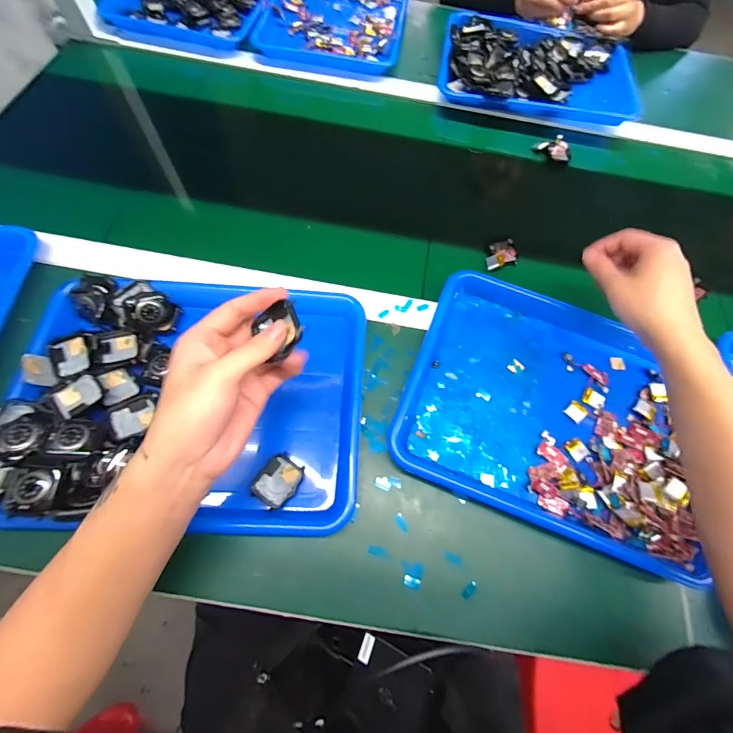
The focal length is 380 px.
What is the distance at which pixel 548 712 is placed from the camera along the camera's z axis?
56.6 cm

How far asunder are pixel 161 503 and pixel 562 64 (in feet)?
2.743

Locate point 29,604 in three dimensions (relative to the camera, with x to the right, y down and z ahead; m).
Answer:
(-0.214, 0.151, 0.263)

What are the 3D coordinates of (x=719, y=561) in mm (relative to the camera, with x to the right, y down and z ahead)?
(273, 150, 283)

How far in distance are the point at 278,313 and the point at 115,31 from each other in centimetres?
70.9

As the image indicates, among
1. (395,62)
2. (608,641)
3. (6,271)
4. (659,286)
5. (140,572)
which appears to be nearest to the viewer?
(140,572)

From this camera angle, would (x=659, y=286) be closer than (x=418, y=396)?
Yes

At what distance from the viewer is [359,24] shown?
0.656 metres

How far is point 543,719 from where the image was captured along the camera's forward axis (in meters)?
0.563

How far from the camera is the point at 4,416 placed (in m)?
0.359

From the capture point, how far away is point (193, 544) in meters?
0.366

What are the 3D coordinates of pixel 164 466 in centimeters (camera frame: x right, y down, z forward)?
(-12.7, 6.2, 24.9)

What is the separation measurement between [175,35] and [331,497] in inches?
30.25

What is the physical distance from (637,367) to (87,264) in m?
0.708

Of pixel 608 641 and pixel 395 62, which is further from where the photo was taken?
pixel 395 62

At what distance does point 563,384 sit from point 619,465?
0.098 meters

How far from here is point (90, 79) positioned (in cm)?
66.0

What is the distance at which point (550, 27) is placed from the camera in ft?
2.113

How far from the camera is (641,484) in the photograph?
374mm

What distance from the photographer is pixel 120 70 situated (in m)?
0.654

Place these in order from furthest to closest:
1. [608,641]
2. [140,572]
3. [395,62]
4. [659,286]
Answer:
[395,62] > [608,641] > [659,286] > [140,572]

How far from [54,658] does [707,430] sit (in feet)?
1.614

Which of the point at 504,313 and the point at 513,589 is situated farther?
the point at 504,313
